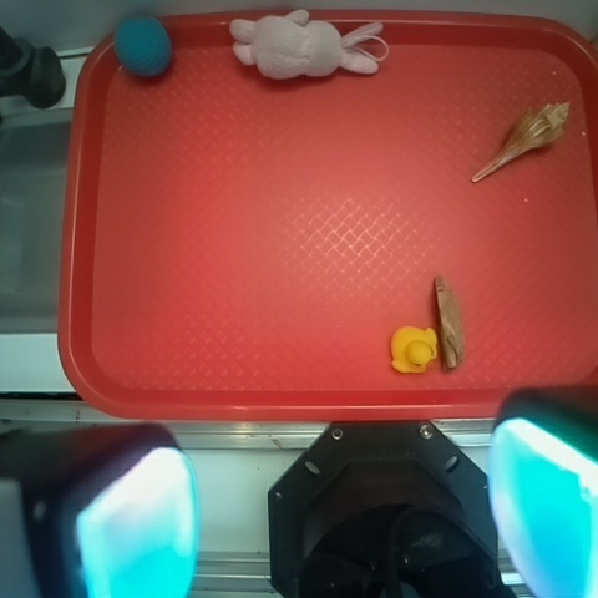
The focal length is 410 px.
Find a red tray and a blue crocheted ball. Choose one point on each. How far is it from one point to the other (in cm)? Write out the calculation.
Red tray: pixel (278, 248), depth ≈ 30.0 cm
Blue crocheted ball: pixel (143, 45), depth ≈ 27.8 cm
Gap in the image plane ≈ 17.3 cm
Depth gap = 30.0 − 27.8 = 2.2 cm
Straight-line distance = √(gap in the image plane² + depth gap²) = √(17.3² + 2.2²) = 17.4 cm
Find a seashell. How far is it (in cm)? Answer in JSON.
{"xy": [526, 140], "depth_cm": 28.9}
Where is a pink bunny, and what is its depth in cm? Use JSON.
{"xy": [294, 47], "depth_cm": 27.6}
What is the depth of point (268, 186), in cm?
30.3
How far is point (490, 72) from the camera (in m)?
0.315
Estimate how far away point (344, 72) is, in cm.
31.1
